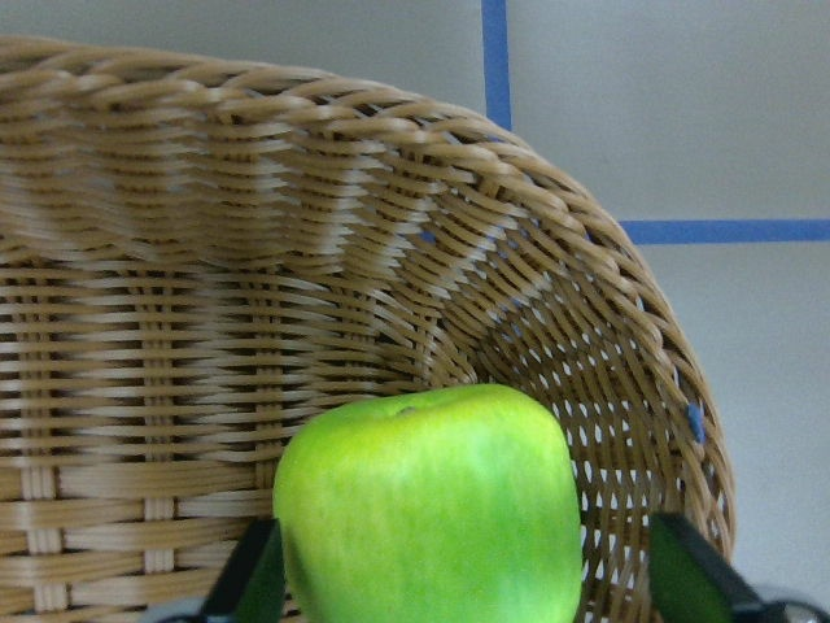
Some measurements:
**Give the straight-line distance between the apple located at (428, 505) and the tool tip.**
1.7 cm.

